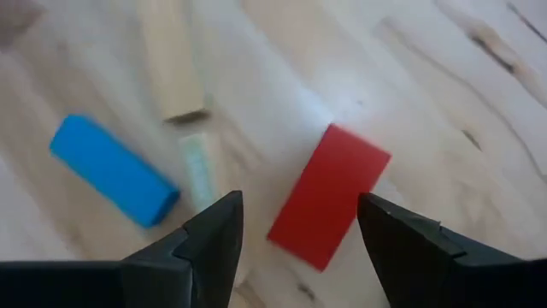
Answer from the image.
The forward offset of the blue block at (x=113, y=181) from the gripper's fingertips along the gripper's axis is 4.2 centimetres.
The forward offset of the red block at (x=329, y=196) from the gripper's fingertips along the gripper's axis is 1.3 centimetres.
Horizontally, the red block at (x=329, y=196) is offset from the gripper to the right.
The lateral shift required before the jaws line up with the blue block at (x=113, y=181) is 10.2 centimetres to the left.
